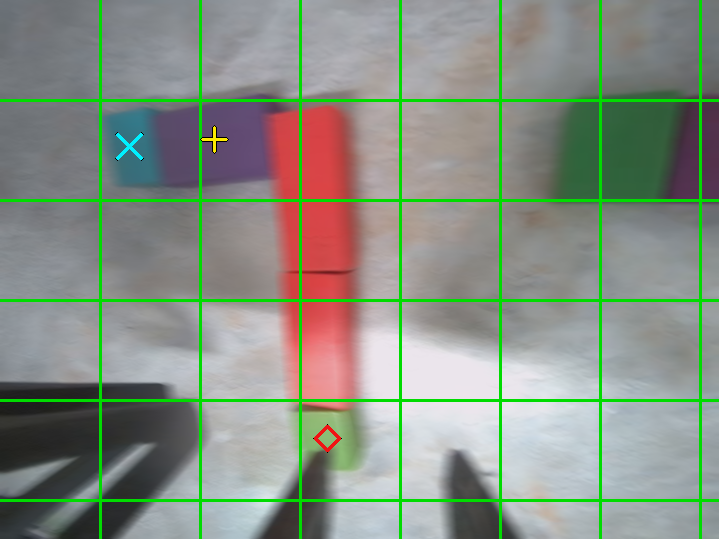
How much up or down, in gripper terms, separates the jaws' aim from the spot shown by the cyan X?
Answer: 3.0 in up
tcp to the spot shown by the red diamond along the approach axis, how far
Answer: 1.7 in
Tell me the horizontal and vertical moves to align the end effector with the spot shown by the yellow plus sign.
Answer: 3.0 in left, 3.1 in up
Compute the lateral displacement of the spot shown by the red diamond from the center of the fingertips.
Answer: 1.2 in left
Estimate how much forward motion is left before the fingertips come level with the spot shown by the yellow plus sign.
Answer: 3.3 in
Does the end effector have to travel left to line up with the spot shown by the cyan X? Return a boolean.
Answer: true
